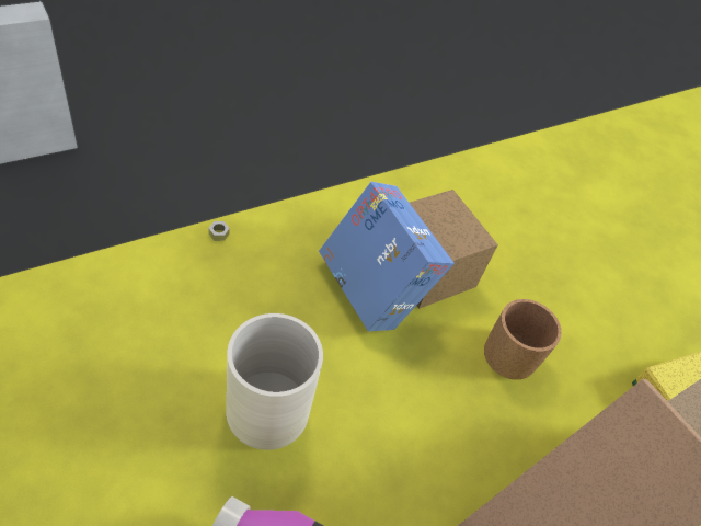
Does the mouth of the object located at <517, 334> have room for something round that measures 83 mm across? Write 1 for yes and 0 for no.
0
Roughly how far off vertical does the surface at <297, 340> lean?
approx. 0°
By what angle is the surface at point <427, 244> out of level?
approx. 28°
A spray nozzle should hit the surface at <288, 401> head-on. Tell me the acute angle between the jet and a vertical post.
approx. 90°
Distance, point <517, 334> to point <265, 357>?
approx. 226 mm
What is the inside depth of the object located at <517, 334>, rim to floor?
approx. 44 mm
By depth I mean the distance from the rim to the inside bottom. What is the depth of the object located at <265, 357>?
approx. 77 mm
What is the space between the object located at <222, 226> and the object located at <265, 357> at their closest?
approx. 140 mm
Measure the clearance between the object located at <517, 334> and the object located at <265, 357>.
approx. 158 mm
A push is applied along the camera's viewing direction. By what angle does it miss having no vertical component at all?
approx. 50°
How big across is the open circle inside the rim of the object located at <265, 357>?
approx. 57 mm
